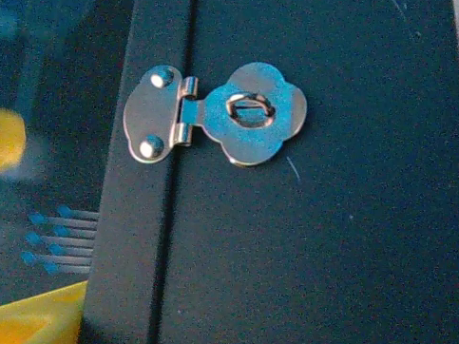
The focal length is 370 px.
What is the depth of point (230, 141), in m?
0.07
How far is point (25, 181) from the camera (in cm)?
59.6
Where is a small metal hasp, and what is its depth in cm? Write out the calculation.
Location: (257, 110)
Endpoints: (124, 114), (305, 114)
Size in the image = 305 − 124 = 181 px
Real size ≈ 3.8 cm
Distance = focal length × real size / size in the image = 370 × 3.8 / 181 = 7.8 cm
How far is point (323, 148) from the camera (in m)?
0.07
